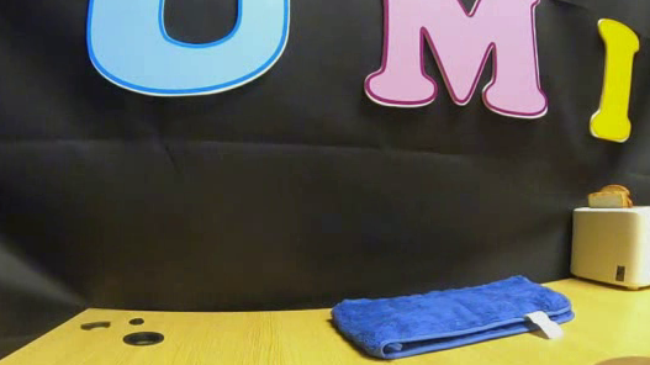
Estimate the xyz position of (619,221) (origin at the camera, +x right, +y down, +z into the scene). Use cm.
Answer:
(56.9, 6.8, 59.9)

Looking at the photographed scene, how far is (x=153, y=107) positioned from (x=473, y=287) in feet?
2.029

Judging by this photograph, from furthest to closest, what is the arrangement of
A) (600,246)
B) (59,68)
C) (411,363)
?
(600,246) → (59,68) → (411,363)

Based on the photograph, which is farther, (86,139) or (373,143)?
(373,143)

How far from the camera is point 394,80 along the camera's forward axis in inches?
22.61

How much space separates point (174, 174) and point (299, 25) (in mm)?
301

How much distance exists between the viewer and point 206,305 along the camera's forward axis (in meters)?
0.574

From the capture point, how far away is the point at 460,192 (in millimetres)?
643

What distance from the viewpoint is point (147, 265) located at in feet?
1.771

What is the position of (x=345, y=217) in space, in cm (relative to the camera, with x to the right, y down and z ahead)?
(3.3, 6.0, 60.0)

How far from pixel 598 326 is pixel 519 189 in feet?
1.075

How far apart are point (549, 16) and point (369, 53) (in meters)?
0.415

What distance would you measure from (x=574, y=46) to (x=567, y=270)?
54.4 centimetres

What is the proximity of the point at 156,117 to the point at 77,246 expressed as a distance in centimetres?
25.2

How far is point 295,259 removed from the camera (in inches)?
23.38

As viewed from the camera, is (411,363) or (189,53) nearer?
(411,363)

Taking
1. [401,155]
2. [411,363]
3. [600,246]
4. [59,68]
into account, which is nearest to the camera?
[411,363]

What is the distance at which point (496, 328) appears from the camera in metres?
0.452

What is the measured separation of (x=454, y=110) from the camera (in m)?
0.611

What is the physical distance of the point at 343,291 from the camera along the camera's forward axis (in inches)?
24.55

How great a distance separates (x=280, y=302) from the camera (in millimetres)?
601

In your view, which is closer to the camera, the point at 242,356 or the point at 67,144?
the point at 242,356

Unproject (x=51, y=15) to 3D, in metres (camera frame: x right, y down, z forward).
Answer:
(-0.386, -0.292, 0.427)
